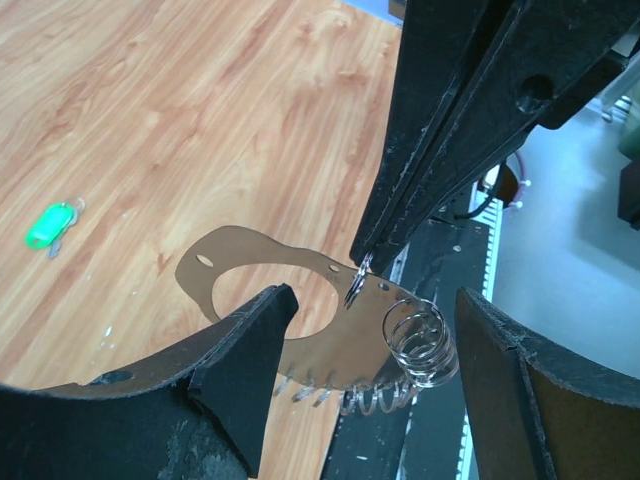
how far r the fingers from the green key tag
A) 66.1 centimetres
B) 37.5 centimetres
B)
